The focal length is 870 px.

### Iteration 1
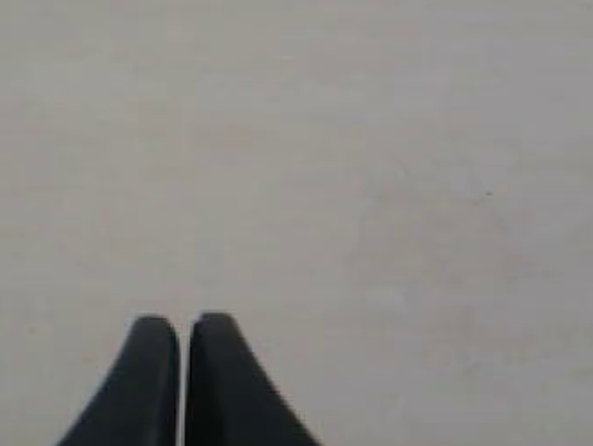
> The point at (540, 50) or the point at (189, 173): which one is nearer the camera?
The point at (189, 173).

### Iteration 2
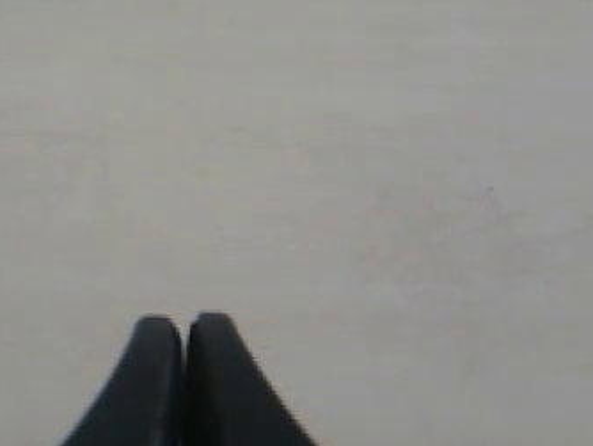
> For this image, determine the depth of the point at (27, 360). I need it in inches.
About 13.2 inches.

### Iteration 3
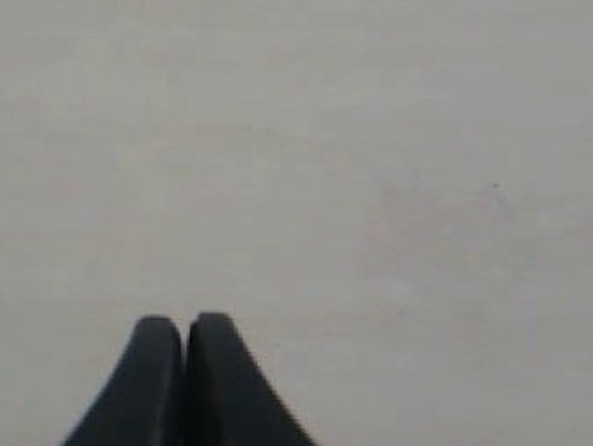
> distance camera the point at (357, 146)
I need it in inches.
About 18.3 inches.
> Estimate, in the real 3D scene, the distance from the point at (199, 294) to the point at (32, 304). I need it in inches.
About 2.7 inches.
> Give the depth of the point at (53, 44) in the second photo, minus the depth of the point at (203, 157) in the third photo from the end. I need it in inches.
3.0 inches.
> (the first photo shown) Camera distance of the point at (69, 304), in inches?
About 14.1 inches.
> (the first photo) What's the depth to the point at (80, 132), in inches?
About 17.8 inches.
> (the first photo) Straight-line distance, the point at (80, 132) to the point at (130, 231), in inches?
About 3.4 inches.
